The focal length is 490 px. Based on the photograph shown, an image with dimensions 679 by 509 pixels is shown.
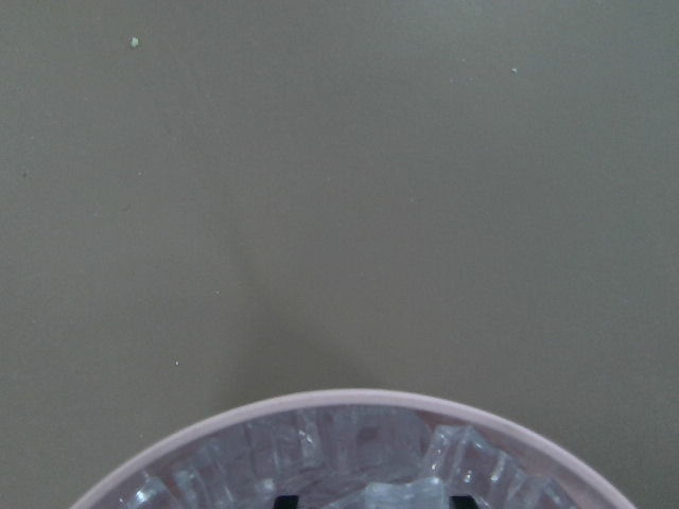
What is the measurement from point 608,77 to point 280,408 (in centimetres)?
21.1

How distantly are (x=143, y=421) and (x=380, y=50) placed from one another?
0.198 metres

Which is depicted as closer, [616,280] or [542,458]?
[542,458]

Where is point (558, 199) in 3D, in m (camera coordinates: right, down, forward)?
(0.101, -0.027, 0.227)

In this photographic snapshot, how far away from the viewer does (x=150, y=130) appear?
224 millimetres

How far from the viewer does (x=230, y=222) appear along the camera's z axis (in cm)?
22.2

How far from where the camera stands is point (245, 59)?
227mm

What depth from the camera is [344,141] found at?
0.226m

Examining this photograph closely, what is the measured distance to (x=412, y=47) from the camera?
0.230 m

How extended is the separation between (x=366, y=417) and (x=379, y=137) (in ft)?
0.416

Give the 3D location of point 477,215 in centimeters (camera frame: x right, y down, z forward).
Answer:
(6.3, -1.9, 22.6)

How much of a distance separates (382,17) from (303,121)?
0.062m

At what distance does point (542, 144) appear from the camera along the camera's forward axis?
0.229 m

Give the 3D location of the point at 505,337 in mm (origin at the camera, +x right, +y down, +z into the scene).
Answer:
(75, 36, 222)

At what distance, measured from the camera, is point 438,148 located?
227mm

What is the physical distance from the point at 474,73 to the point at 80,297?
206 mm

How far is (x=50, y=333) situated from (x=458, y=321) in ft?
0.594

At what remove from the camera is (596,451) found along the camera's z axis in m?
0.220

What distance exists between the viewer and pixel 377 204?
0.737ft

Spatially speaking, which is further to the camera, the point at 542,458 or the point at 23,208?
the point at 23,208
